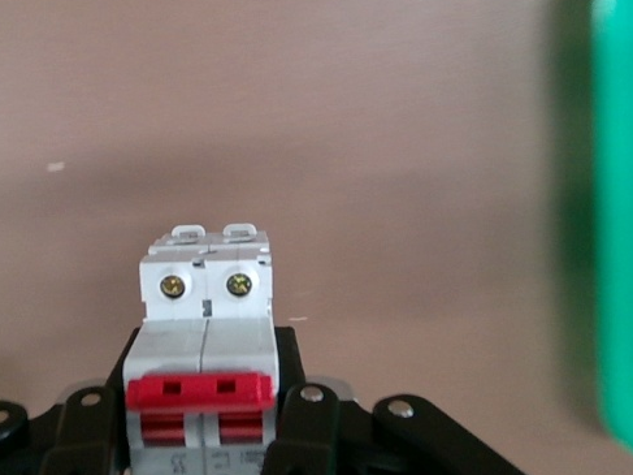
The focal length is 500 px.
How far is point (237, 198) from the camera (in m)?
0.275
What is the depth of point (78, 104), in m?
0.272
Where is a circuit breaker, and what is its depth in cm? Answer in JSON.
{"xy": [206, 357], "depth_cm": 11.9}
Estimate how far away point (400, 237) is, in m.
0.272
